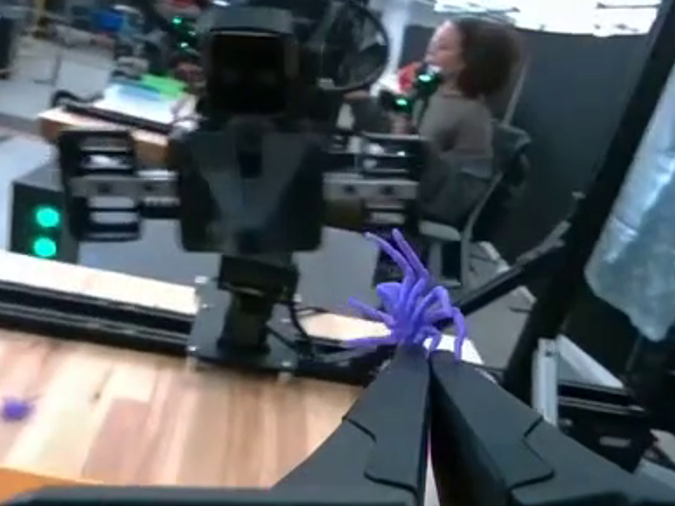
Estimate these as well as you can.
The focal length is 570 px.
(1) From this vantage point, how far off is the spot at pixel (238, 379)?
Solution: 0.655 meters
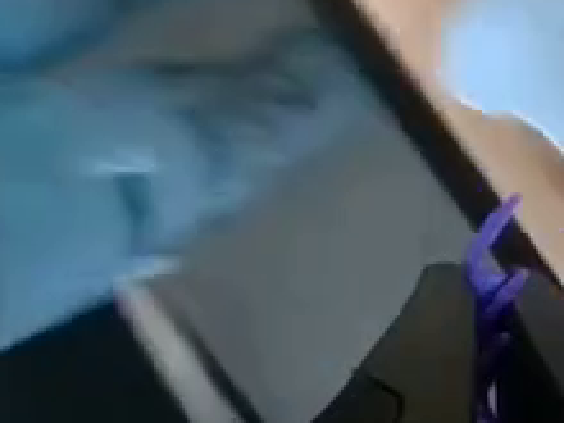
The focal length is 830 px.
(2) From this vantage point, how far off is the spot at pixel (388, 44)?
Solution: 0.354 meters
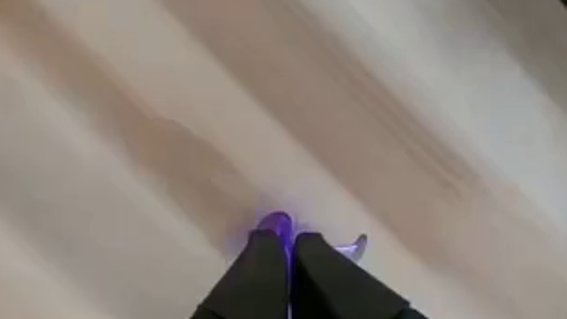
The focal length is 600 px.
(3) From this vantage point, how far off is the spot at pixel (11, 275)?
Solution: 0.192 meters
